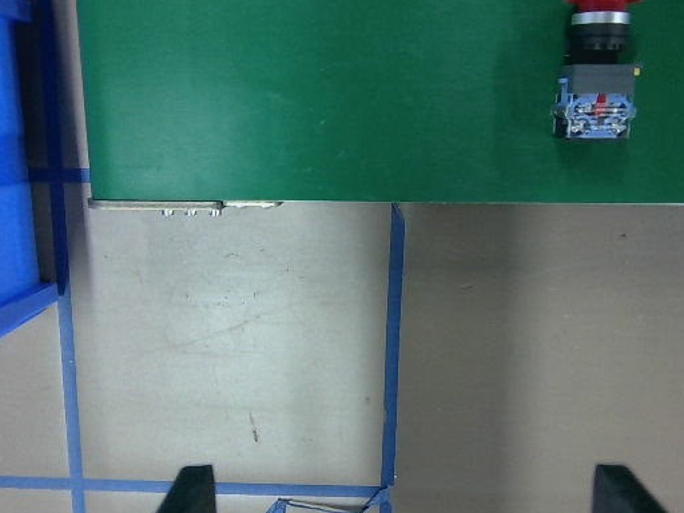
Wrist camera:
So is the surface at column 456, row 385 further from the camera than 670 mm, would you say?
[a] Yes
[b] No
b
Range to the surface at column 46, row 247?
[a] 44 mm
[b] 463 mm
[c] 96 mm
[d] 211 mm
b
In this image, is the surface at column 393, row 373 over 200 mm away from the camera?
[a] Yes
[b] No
a
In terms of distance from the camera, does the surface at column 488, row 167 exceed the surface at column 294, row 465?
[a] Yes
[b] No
b
